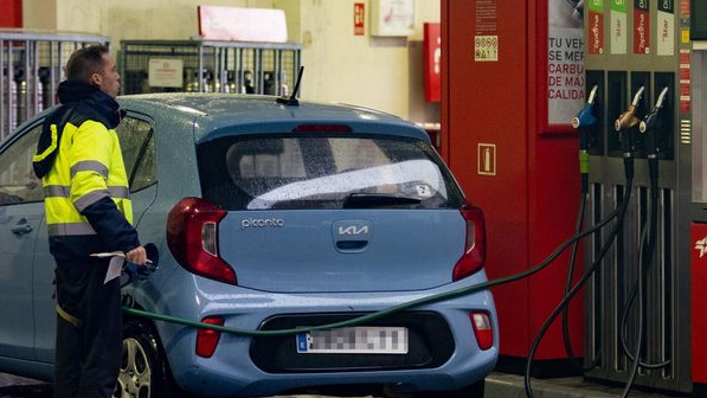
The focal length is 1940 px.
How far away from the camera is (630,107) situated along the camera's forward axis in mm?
9739

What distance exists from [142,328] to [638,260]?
105 inches

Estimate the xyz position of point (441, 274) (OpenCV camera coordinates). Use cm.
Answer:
(39, 34, 865)

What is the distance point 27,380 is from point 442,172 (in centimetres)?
329

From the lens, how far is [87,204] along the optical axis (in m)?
8.06

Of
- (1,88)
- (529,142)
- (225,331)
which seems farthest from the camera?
(1,88)

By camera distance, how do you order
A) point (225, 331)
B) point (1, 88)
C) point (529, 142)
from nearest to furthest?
point (225, 331)
point (529, 142)
point (1, 88)

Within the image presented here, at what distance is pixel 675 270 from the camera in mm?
9535

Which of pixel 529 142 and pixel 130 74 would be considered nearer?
pixel 529 142

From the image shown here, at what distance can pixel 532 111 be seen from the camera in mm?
10300

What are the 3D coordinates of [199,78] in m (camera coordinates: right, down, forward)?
(-1.50, -1.17, 18.89)

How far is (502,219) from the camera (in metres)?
10.5

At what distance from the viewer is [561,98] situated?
33.9 feet

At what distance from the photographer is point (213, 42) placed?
19.0 m

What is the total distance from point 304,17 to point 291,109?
1208cm

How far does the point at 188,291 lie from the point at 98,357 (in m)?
0.47

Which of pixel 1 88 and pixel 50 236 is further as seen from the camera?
pixel 1 88

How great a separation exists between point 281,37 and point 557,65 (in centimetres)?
1002

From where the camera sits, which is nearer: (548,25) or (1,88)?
(548,25)

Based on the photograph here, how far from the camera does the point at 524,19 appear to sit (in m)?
10.3

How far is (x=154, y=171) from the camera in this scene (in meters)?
8.66

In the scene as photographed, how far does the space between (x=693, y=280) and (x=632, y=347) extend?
1.85ft

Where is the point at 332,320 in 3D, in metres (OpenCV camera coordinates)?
(-0.09, 0.52, 8.33)
